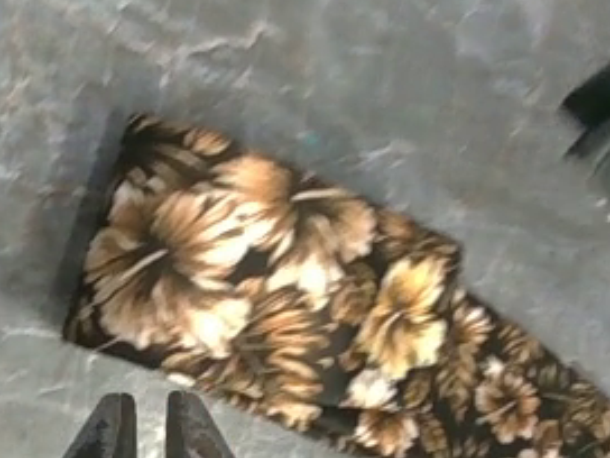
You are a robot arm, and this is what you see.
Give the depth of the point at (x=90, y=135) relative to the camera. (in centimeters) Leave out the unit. 17
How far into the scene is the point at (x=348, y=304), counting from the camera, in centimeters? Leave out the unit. 17
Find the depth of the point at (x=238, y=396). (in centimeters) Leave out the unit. 17
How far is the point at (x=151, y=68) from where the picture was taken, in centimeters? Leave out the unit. 18
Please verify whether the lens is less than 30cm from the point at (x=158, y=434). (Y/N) Y
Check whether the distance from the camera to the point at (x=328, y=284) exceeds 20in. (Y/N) N
